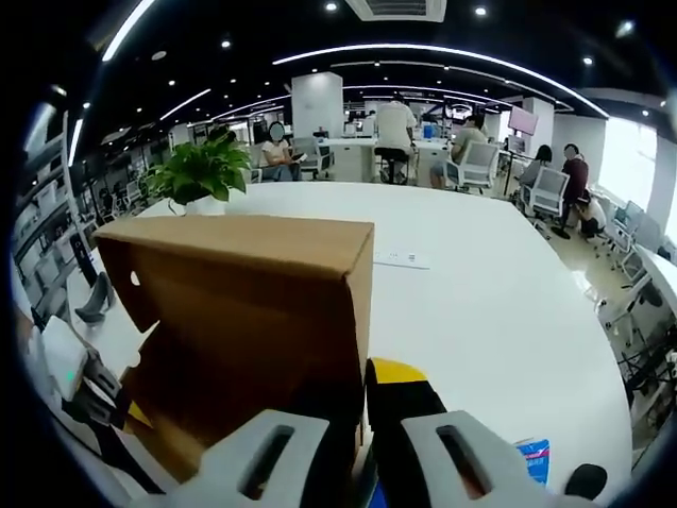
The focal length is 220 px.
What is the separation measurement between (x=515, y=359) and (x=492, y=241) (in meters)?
0.384

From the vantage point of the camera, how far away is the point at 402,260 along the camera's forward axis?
476 millimetres

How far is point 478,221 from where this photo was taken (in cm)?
63.1

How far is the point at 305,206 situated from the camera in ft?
2.586

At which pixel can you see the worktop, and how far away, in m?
(488, 307), 0.336 m

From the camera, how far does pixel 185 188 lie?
1.809 feet

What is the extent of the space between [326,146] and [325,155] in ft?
0.479

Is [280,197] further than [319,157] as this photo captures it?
No

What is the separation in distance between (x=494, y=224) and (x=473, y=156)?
6.362 ft

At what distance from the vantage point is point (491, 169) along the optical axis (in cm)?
200.9

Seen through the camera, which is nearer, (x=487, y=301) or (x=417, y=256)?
(x=487, y=301)

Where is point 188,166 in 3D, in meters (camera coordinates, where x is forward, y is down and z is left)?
(0.534, -0.267, 0.463)

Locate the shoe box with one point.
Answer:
(254, 317)

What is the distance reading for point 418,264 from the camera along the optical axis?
0.464 m

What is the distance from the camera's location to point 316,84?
13.110 ft

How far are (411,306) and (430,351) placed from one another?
0.095 meters

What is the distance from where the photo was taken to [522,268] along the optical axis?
413 millimetres

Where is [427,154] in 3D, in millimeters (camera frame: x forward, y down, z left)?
(2582, -1324, -1156)

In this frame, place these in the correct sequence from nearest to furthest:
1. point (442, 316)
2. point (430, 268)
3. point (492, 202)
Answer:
point (442, 316) → point (430, 268) → point (492, 202)
